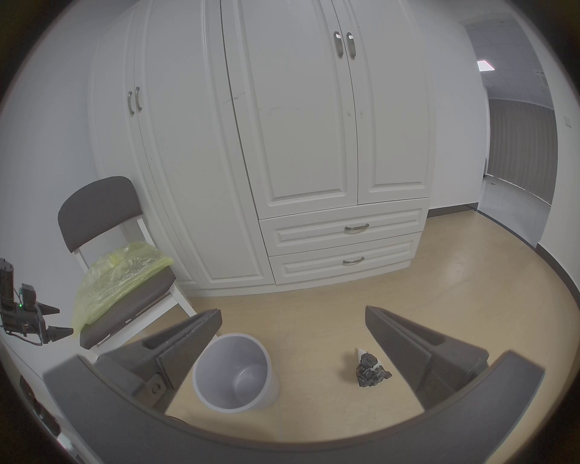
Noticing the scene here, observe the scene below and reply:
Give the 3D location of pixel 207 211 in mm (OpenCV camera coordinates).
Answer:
(-328, -82, 578)

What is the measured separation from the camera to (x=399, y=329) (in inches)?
2.26

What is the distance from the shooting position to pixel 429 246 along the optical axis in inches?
36.22

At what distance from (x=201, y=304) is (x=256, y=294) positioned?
0.343 m

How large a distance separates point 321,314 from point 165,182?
885 millimetres

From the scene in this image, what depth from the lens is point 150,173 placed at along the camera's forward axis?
1.568ft

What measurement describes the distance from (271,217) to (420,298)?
83.1 cm

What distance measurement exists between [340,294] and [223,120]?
0.900 m

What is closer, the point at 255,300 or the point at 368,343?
the point at 368,343

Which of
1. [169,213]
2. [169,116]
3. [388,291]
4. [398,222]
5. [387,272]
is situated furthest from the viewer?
[387,272]

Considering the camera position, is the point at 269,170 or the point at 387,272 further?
the point at 387,272

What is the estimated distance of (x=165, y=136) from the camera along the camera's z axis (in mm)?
421

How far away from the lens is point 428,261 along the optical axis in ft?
2.651

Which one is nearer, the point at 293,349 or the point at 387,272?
the point at 293,349

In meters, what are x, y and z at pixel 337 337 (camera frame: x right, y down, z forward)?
(0.200, 0.437, 0.564)

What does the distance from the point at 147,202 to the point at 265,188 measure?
54.0 cm

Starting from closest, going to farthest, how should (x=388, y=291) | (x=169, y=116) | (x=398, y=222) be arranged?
1. (x=169, y=116)
2. (x=398, y=222)
3. (x=388, y=291)

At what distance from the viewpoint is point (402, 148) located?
0.481 meters

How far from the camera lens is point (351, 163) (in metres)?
0.515

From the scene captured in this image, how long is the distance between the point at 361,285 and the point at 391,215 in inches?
15.82

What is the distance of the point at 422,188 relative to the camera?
559 millimetres

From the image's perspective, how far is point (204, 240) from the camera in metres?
0.642

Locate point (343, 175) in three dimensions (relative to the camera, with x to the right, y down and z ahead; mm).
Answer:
(198, -207, 535)
